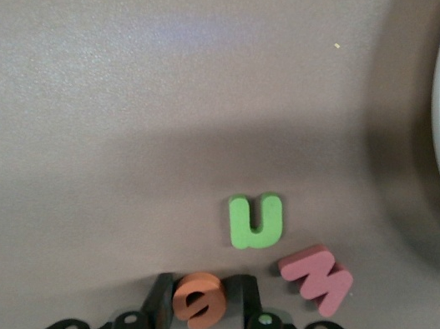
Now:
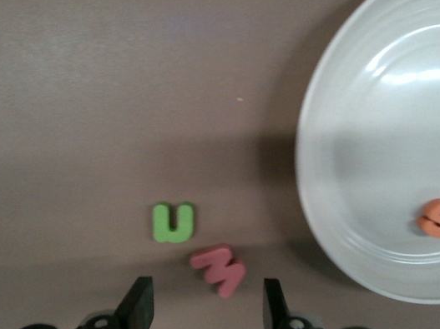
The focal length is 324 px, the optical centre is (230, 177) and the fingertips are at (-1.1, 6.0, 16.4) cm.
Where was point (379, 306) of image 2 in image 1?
out of view
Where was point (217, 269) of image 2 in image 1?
[316, 279]
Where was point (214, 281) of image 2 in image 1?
[314, 296]
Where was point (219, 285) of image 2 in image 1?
[319, 300]
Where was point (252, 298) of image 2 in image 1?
[363, 315]
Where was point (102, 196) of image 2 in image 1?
[159, 191]
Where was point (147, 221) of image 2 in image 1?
[220, 221]
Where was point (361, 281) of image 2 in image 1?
out of view
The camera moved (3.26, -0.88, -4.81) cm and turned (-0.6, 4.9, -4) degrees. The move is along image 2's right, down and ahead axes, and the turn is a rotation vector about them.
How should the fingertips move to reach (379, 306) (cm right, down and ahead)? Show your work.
Same point in image 1: out of view, so can't triangulate
Depth ≈ 22.6 cm
Right of the camera = (x − centre x) × depth / focal length = (379 − 230) × 22.6 / 324 = 10.4 cm
Down from the camera = (y − centre y) × depth / focal length = (306 − 177) × 22.6 / 324 = 9.0 cm
Offset = (right, down, depth) − fingertips = (10.4, 9.0, 22.6) − (-1.1, 6.0, 16.4) = (11.5, 3.0, 6.2) cm
Would closing now pinch that exact spot? no
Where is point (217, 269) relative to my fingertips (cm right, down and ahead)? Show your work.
Same point in image 1: (316, 279)
Lens distortion: small
Corrected for the turn = (316, 279) rotated by (0.6, -4.9, 4) degrees = (280, 278)
Disparity in x = 280 − 217 = 63 px
Pixels from centre = 280 − 230 = 50 px
Depth = (focal length × move right − pixels from centre × move ahead) / disparity = (324 × 3.26 − 50 × (-4.81)) / 63 = (1056.24 − (-240.5)) / 63 = 1296.74 / 63 = 20.6 cm
Right of the camera = (x − centre x) × depth / focal length = (217 − 230) × 20.6 / 324 = -0.8 cm
Down from the camera = (y − centre y) × depth / focal length = (269 − 177) × 20.6 / 324 = 5.8 cm
Offset = (right, down, depth) − fingertips = (-0.8, 5.8, 20.6) − (-1.1, 6.0, 16.4) = (0.3, -0.2, 4.2) cm
Would closing now pinch that exact spot? no
